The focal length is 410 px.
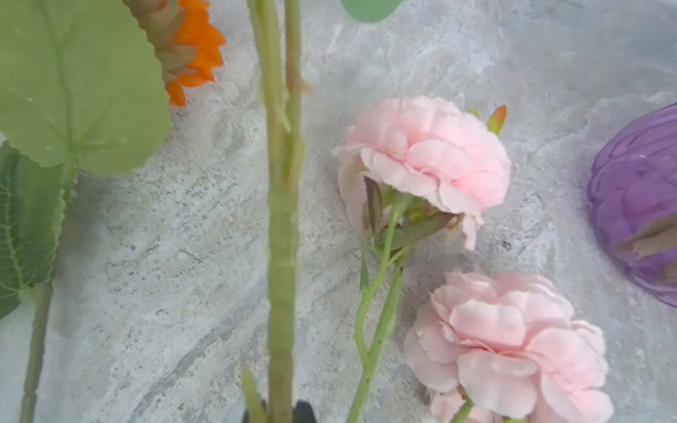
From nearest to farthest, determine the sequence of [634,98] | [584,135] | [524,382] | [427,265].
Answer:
[524,382], [427,265], [584,135], [634,98]

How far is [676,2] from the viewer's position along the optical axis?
38.0cm

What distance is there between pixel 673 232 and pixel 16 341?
0.994 ft

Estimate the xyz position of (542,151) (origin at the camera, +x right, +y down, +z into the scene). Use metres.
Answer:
(0.120, -0.035, 0.270)

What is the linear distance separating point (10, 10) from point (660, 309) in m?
0.334

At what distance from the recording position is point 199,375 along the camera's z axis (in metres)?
0.170

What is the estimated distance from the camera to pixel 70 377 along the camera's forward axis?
15.4 cm

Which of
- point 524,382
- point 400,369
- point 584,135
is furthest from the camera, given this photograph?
point 584,135

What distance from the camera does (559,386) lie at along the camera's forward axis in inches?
6.63

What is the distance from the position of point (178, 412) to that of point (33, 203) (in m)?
0.098

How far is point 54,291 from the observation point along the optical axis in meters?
0.161

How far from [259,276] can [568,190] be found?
0.191m

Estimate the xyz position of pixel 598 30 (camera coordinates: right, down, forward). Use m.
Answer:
(0.183, -0.124, 0.325)

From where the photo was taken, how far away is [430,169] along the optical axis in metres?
0.174

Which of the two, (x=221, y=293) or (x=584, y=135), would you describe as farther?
(x=584, y=135)

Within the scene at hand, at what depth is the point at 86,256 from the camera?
0.554 feet

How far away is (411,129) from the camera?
173mm

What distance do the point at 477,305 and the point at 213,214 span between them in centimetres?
12.0

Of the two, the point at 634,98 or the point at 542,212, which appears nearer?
the point at 542,212

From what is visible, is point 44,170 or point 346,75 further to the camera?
point 346,75

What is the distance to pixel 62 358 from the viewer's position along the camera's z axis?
155 millimetres

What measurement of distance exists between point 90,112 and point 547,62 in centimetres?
28.6

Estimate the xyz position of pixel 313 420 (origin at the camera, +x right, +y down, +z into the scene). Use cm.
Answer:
(-0.6, 4.1, 8.8)
